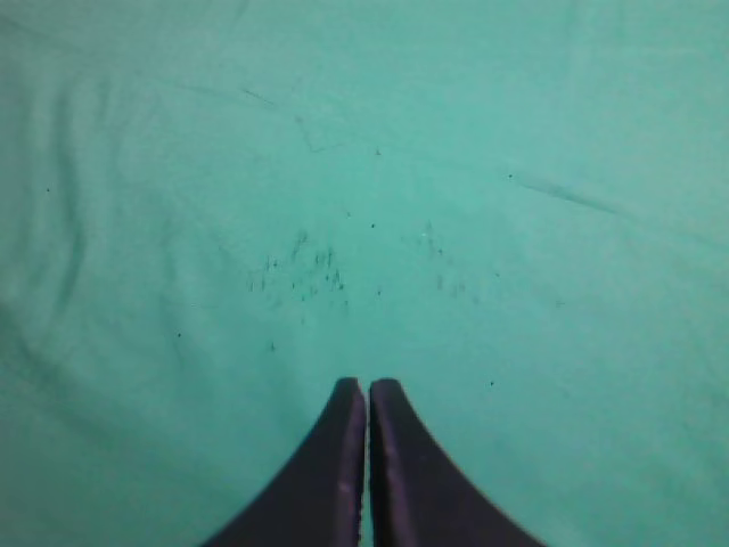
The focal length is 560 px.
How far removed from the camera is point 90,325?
316 mm

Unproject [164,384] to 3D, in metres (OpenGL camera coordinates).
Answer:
(-0.109, -0.071, -0.301)

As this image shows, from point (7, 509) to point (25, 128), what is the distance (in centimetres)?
23.9

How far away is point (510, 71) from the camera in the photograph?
0.39 m

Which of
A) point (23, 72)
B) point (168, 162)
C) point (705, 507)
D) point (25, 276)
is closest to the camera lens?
point (705, 507)

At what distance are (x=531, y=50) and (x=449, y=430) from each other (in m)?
0.27

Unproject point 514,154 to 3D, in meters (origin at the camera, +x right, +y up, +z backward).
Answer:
(0.094, 0.063, -0.358)

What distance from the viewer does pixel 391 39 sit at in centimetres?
40.4

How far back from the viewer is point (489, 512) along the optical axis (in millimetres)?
71

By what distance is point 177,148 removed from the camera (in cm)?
36.8

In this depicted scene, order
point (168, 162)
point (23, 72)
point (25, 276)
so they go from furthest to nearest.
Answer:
point (23, 72) → point (168, 162) → point (25, 276)

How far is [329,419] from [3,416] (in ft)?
0.91

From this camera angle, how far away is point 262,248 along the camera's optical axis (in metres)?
0.34

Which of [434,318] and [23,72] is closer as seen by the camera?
[434,318]

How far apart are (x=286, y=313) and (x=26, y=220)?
17.5 centimetres

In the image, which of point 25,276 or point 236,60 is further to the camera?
point 236,60

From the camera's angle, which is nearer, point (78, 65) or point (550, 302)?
point (550, 302)

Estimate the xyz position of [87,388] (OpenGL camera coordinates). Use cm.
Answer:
(-14.9, -7.2, -30.1)

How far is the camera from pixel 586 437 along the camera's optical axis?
284 mm

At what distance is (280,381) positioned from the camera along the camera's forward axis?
301 millimetres

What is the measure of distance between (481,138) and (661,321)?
15.3cm

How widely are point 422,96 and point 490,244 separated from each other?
0.12 m

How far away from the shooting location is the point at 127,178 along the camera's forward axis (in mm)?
359
